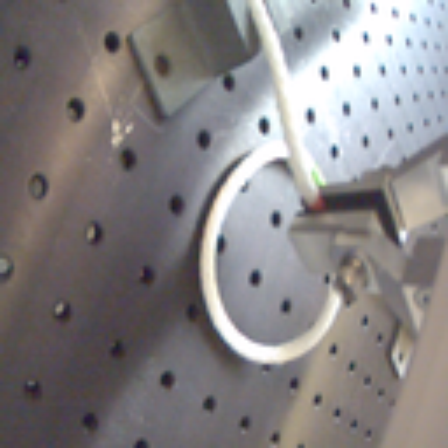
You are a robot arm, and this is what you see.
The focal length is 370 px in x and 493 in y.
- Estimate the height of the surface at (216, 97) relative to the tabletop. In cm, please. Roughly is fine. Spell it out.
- zero centimetres
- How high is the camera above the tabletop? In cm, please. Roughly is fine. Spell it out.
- thirteen centimetres
